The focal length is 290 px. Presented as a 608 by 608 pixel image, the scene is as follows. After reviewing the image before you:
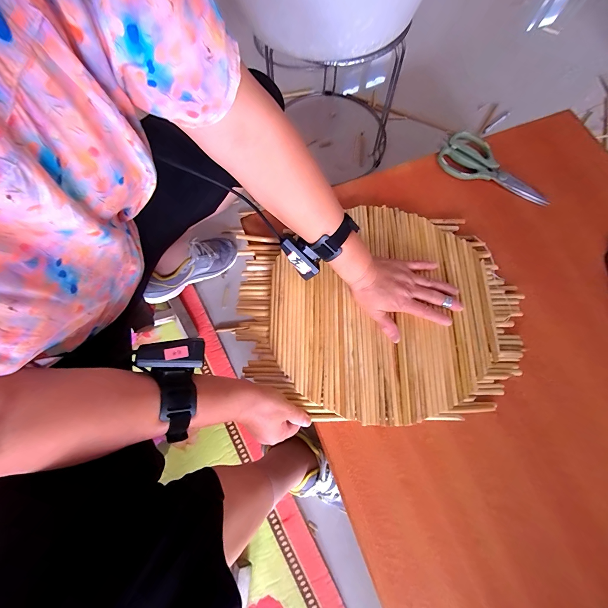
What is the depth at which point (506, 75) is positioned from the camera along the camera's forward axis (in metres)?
1.25

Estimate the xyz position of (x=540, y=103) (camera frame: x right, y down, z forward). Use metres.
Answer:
(1.003, -0.851, 1.228)

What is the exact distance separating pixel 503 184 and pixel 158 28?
1.936 ft

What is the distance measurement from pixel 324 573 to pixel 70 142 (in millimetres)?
748

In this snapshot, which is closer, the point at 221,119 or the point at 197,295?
the point at 221,119

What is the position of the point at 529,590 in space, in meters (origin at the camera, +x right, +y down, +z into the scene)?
(0.281, 0.356, 0.360)

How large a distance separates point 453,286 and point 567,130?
1.432 ft

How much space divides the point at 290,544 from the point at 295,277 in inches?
20.86

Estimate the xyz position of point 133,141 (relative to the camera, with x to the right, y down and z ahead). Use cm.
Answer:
(-13.2, -12.6, 22.5)

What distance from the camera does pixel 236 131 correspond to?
26.7 cm

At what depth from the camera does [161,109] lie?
0.758 feet

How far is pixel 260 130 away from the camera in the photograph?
27.2cm

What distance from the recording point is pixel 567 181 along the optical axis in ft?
1.73

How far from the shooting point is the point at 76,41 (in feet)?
0.56

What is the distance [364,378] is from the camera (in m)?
0.42

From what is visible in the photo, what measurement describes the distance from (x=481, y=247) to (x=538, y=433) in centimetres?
29.3

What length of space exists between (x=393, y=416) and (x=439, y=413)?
65 millimetres

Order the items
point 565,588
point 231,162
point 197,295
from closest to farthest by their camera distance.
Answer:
point 231,162, point 565,588, point 197,295

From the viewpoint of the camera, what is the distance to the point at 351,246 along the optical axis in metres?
0.39

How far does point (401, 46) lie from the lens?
581 mm

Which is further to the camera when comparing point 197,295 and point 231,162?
point 197,295

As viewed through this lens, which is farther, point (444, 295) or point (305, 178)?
point (444, 295)

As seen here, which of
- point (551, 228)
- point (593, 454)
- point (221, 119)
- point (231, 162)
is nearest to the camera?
point (221, 119)
